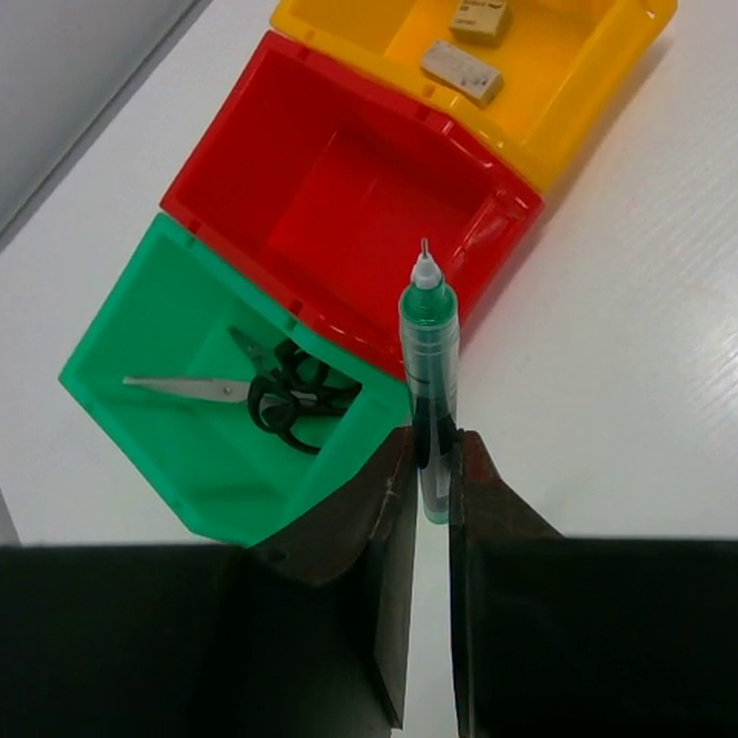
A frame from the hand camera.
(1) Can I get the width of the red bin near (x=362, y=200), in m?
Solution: My estimate is 0.119m.
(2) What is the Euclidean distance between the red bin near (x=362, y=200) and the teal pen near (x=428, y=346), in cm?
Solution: That's roughly 29.4cm.
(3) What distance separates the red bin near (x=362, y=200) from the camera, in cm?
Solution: That's 38.3cm.
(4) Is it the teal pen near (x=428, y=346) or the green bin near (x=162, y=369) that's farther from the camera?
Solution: The green bin is the more distant one.
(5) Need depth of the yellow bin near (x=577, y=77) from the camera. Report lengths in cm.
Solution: Its depth is about 29.5cm.
